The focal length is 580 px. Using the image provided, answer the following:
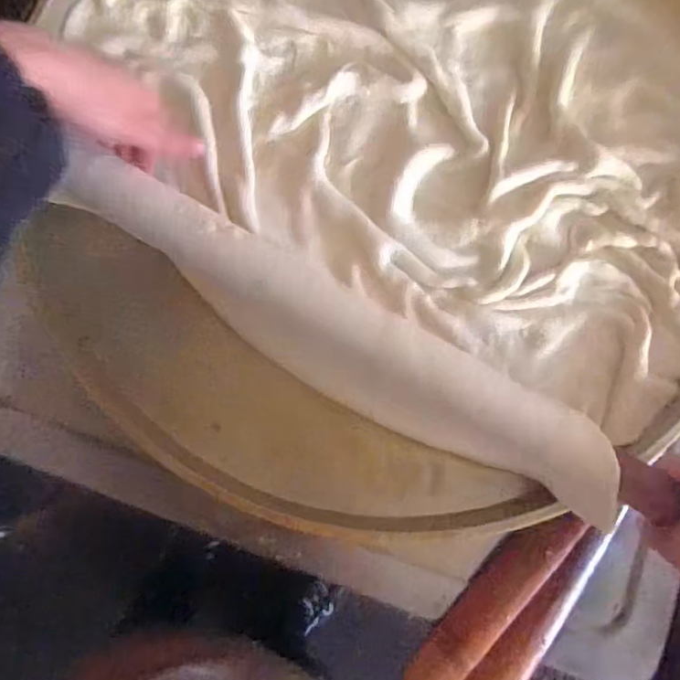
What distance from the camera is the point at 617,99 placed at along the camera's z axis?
459 mm

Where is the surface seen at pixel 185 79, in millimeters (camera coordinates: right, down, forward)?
(-116, -196, 438)

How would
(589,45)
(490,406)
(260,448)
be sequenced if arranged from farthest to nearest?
(589,45)
(260,448)
(490,406)

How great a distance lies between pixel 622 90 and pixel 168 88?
34.9 centimetres

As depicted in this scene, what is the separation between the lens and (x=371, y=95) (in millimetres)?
446

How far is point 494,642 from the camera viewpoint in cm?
43.7

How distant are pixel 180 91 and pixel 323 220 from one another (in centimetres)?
14.7

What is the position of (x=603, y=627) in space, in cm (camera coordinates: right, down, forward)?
(20.4, 22.3, 45.4)

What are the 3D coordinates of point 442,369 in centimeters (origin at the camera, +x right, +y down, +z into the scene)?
(6.1, 1.8, 34.7)

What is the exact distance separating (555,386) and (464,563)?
156 millimetres

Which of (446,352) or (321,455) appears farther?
(321,455)

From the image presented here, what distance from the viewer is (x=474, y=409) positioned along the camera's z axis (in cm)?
34.7

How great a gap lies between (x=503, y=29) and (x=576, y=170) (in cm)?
12.8

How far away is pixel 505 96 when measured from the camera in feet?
1.49

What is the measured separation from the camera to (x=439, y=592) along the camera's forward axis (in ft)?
1.49

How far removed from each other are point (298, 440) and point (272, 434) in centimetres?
1.9

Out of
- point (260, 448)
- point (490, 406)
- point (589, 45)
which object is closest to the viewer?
point (490, 406)

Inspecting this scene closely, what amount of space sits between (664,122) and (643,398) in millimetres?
216

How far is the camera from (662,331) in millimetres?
430

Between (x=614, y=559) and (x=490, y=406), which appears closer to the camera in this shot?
(x=490, y=406)

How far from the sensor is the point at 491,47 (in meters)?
0.46

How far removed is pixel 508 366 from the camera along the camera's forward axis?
0.43 meters

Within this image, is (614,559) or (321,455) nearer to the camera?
(321,455)
